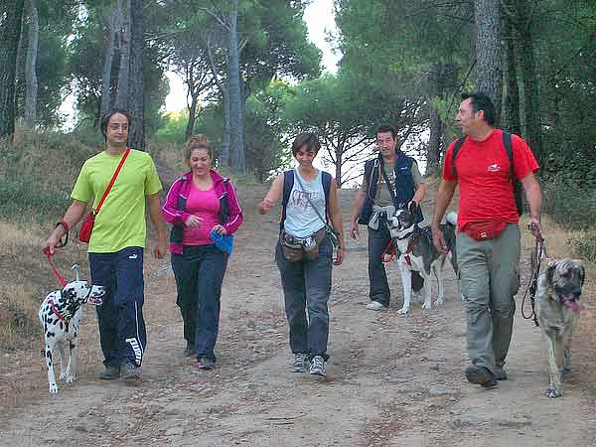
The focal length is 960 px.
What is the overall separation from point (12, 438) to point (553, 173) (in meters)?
15.3

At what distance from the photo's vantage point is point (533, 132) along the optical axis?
18.0m

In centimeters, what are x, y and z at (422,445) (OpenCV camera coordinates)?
(71, 126, 549)

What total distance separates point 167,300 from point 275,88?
31.7 metres

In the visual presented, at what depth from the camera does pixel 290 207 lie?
23.7ft

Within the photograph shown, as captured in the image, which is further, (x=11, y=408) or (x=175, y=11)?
(x=175, y=11)

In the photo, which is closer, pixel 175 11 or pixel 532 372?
pixel 532 372

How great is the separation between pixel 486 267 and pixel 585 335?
208 cm

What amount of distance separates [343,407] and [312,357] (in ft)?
2.89

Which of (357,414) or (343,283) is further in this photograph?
(343,283)

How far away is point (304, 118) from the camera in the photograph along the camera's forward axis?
125 feet

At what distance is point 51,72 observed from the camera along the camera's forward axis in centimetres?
3678

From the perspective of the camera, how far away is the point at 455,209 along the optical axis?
18578 mm

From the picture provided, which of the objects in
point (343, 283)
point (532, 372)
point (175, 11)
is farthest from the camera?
point (175, 11)

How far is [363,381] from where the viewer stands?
7125mm

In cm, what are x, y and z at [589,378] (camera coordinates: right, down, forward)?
(204, 109, 673)

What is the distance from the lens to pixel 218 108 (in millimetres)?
41875

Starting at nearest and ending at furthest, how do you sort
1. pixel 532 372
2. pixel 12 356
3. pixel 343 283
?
pixel 532 372 → pixel 12 356 → pixel 343 283

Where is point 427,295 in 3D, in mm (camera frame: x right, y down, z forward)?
(1348, 749, 10031)

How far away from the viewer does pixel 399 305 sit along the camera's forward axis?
406 inches

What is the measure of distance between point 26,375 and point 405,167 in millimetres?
4217

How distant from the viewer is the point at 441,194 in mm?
7035

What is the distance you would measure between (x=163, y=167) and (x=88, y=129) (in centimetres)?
305
